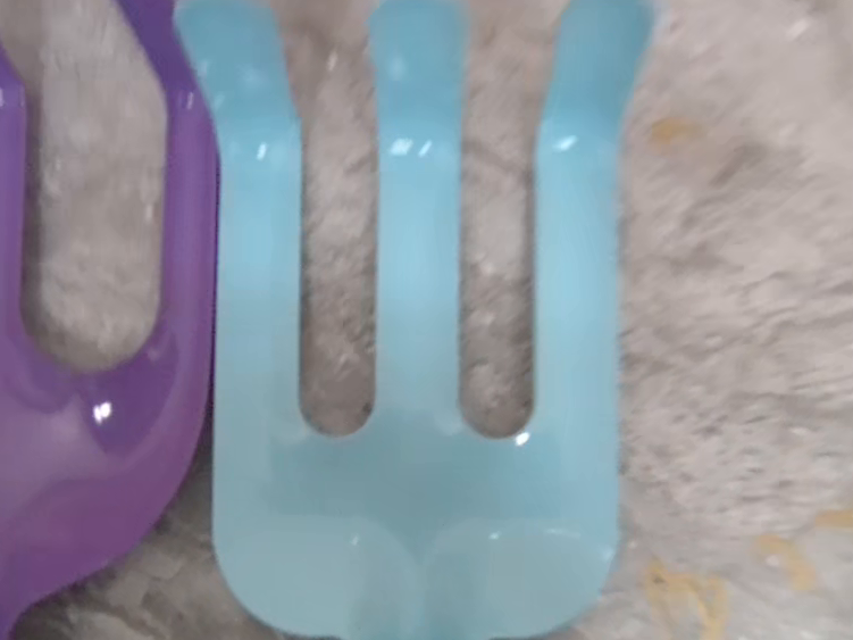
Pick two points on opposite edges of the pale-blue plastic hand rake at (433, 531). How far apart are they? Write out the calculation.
Physical span ~ 6.5 cm
Edge pixels: (212, 533), (618, 531)
Apparent span = sqrt((618 - 212)**2 + (533 - 531)**2) = 406 px
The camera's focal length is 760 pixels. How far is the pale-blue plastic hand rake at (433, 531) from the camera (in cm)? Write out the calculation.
Distance from the camera = focal length * physical span / apparent span = 760 * 6.5 / 406 = 12.2 cm
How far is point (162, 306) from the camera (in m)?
0.125
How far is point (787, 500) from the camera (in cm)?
12.7
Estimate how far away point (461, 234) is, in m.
0.126
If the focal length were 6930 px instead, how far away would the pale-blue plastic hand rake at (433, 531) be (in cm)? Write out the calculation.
Distance from the camera = focal length * physical span / apparent span = 6930 * 6.5 / 406 = 110.9 cm
